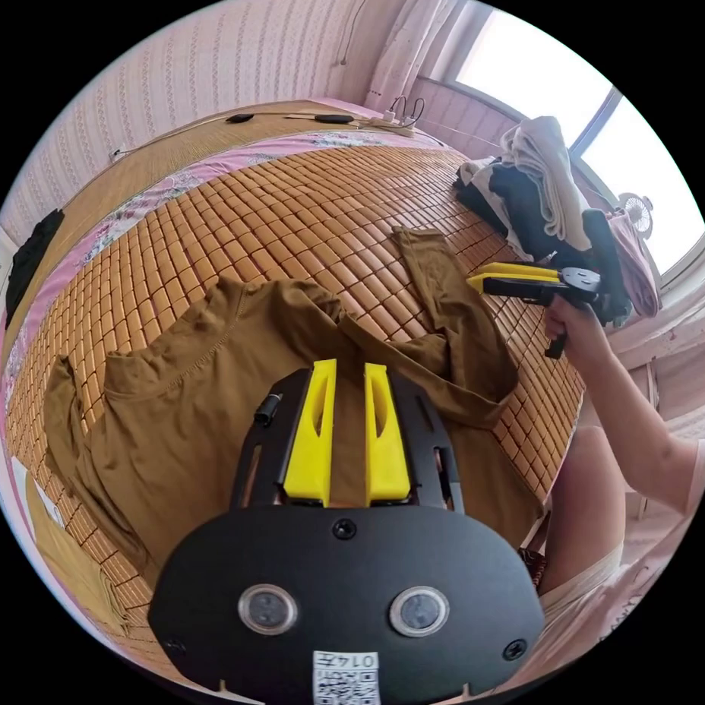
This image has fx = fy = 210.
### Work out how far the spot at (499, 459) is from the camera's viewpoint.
Around 8.0 inches.

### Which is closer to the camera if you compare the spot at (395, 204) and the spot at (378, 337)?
I'd say the spot at (378, 337).

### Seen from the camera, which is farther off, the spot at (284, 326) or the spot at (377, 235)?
The spot at (377, 235) is the more distant one.

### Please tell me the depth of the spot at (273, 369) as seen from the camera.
I'd say 7.7 inches.

